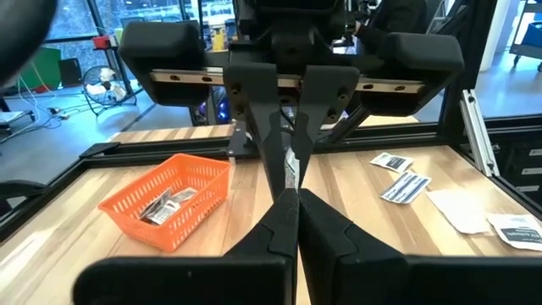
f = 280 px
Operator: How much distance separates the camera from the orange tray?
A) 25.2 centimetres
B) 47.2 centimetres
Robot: B)
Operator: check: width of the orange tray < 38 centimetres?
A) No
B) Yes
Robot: B)
